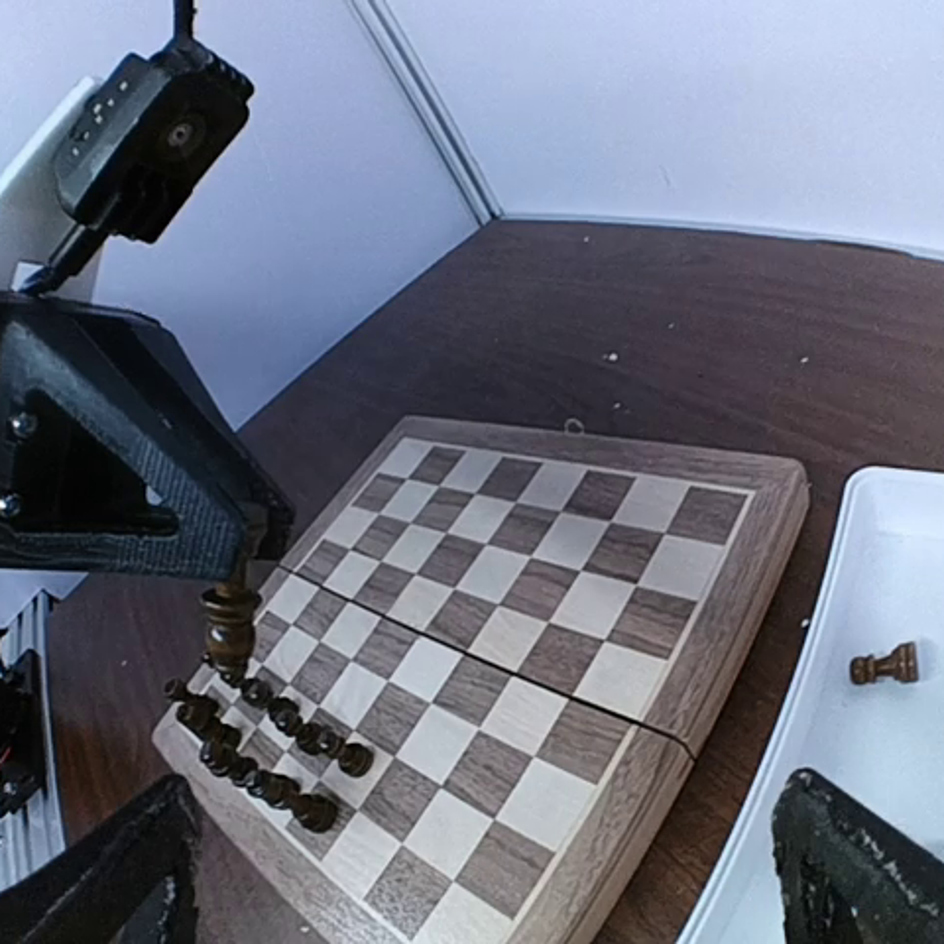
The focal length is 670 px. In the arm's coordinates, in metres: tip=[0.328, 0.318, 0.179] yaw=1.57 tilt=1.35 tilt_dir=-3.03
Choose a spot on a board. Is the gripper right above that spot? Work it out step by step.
Board: at (520, 610)
Spot straight below the gripper: below the picture
Offset right in the picture ≈ -0.050 m
Offset up in the picture ≈ 0.161 m
Picture right, in the arm's axes = (cos(yaw), sin(yaw)) = (cos(1.57), sin(1.57)) = (0.001, 1.000)
Picture up, in the arm's axes = (-sin(yaw), cos(yaw)) = (-1.000, 0.001)
Move = offset right × picture right + offset up × picture up = -0.050 × (0.001, 1.000) + 0.161 × (-1.000, 0.001) = (-0.161, -0.050) m
Goal = tip + move = (0.328, 0.318) + (-0.161, -0.050) = (0.167, 0.268) m
Length of the move = √((-0.161)² + (-0.050)²) = 0.169 m
Lined up (within 0.02 m)? 0.169 ≥ 0.02, so no
